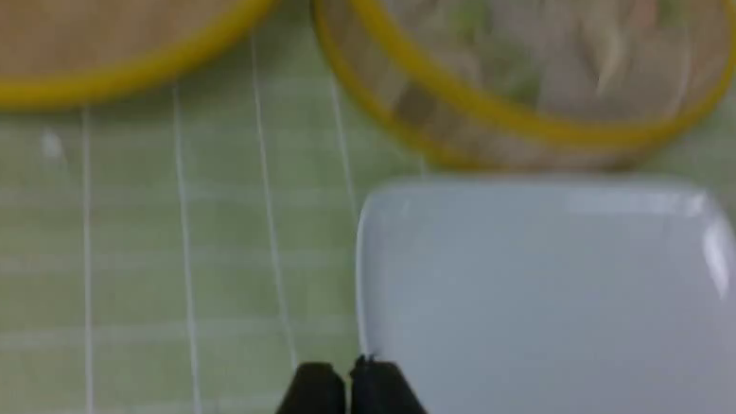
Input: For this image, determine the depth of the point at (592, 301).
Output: 48.0cm.
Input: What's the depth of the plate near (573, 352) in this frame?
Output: 46.2cm.
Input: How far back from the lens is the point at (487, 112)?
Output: 45.3cm.
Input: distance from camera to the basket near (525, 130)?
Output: 45.8cm.
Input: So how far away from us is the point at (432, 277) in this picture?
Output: 45.6cm.
